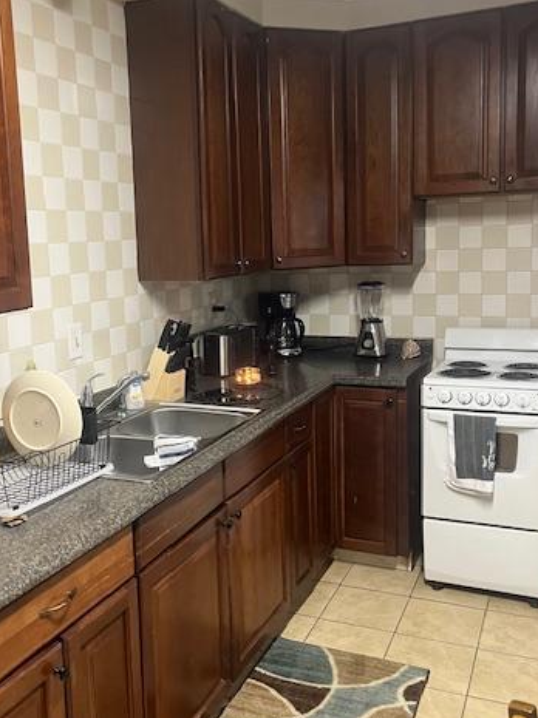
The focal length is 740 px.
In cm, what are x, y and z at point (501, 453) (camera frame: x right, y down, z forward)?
(91, 37, 300)

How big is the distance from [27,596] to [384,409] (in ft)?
6.50

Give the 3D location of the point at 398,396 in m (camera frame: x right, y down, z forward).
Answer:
(0.53, 0.15, 3.12)

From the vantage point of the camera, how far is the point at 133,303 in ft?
9.25

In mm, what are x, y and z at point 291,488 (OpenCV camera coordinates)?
(81, 480, 2804)

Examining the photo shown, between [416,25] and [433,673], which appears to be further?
[416,25]

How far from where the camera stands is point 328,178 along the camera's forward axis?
3334 mm

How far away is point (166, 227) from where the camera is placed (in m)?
2.76

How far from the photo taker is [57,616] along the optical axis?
4.94ft

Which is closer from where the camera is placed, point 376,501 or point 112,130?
point 112,130

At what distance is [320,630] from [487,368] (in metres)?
1.31

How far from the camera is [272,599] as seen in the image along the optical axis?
8.74ft

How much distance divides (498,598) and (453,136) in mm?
1913

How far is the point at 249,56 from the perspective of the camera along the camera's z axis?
3049 mm

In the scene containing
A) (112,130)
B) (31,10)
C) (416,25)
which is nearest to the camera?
(31,10)

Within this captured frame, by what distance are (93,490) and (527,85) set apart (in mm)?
2389

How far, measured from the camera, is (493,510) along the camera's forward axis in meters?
3.01

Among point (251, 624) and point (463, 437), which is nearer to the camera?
point (251, 624)

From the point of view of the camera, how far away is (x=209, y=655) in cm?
220

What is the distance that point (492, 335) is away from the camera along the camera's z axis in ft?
11.3

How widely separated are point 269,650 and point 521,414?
128 centimetres

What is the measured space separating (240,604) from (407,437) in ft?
3.63

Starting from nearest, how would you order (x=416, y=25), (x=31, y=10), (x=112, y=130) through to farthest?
(x=31, y=10) → (x=112, y=130) → (x=416, y=25)
